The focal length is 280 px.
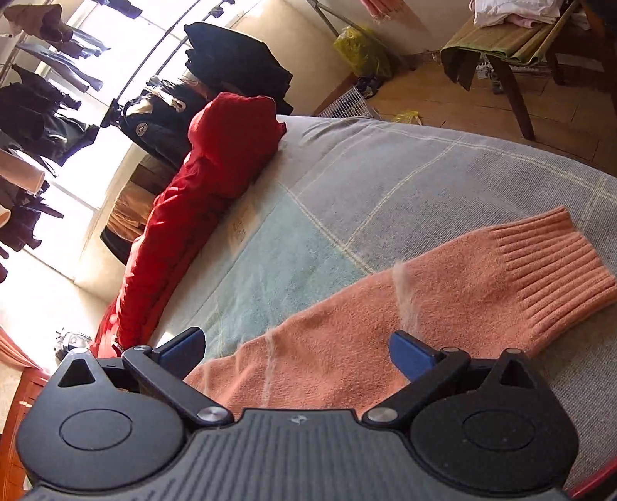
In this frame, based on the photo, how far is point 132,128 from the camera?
111.4cm

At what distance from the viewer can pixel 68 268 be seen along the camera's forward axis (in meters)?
2.146

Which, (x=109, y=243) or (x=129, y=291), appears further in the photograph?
(x=109, y=243)

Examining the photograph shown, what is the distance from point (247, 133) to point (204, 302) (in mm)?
332

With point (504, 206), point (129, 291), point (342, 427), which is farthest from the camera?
point (129, 291)

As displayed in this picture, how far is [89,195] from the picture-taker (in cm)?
195.1

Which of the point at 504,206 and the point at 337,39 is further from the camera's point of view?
the point at 337,39

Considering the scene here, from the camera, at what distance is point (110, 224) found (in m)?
1.542

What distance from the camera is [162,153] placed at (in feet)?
3.735

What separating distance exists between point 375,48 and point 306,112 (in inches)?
30.71

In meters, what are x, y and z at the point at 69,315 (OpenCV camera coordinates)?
(-2.008, 0.447, 1.894)

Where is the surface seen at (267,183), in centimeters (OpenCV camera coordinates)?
(-5.4, -14.4, 49.2)

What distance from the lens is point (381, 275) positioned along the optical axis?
184 millimetres

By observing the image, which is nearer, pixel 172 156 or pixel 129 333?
pixel 129 333

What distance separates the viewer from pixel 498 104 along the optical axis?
2.571 feet

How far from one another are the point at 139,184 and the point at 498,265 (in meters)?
1.809

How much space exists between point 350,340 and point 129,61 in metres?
2.455

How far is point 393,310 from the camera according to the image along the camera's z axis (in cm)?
16.2

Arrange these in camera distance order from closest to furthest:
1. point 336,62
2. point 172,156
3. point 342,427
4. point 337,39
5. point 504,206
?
point 342,427, point 504,206, point 172,156, point 337,39, point 336,62

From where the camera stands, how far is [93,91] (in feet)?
4.753

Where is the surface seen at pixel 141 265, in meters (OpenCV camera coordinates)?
(-0.369, 0.001, 0.606)

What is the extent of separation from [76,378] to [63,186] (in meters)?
2.709

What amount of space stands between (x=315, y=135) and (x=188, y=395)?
475 millimetres
